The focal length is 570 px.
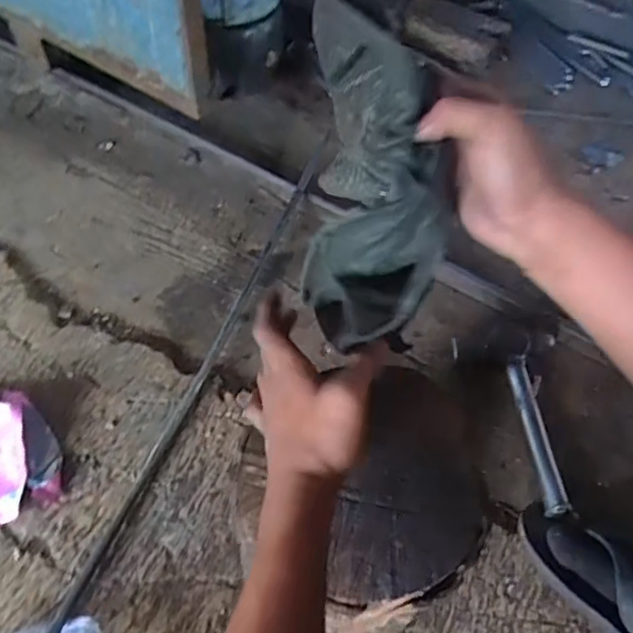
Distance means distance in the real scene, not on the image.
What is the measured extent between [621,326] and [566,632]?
1.194ft

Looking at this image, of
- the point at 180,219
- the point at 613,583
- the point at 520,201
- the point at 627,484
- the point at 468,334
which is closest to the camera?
the point at 520,201

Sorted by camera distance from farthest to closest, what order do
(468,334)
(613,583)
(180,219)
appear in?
(180,219) > (468,334) > (613,583)

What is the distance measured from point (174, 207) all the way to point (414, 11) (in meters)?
0.67

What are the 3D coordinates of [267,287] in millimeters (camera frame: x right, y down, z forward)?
(-66, -39, 811)

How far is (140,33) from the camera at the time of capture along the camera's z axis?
881 mm

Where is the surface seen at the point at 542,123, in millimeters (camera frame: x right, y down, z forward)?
(418, -356, 1056)

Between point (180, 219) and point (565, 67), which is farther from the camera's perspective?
point (565, 67)

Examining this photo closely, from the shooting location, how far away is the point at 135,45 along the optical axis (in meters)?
0.90

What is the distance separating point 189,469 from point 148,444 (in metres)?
0.06

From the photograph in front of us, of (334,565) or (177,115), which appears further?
(177,115)

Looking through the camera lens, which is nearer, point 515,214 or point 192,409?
point 515,214

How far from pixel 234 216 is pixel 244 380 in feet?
0.96

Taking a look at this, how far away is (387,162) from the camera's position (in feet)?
1.18

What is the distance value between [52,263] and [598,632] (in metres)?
0.81

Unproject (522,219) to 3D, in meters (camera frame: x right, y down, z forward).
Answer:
(0.123, -0.057, 0.339)

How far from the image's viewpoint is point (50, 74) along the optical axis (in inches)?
43.08

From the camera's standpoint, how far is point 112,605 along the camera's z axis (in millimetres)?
558

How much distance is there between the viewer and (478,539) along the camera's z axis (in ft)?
1.33

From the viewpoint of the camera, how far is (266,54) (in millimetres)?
1050

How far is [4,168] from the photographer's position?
0.95 m

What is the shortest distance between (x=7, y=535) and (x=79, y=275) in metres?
0.35

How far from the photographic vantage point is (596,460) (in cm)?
65.9
